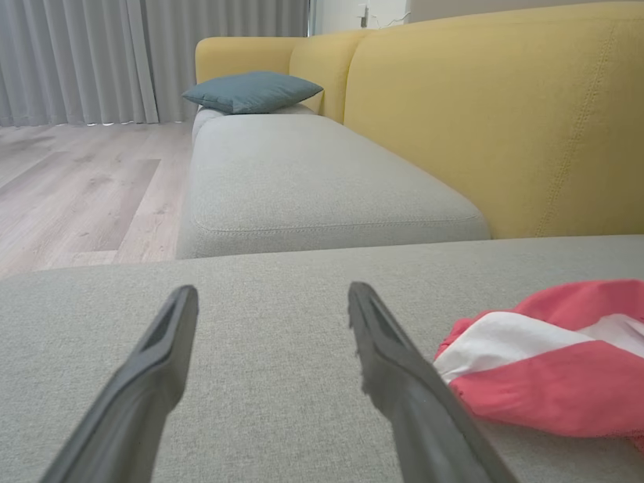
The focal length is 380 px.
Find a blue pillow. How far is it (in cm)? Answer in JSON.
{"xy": [258, 91], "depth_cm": 161.5}
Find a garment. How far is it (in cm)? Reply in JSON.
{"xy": [617, 358], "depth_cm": 20.8}
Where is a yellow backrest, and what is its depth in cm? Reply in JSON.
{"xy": [554, 106], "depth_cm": 58.9}
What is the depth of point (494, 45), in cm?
72.9
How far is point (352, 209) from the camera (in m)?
0.661
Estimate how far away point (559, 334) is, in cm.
22.3
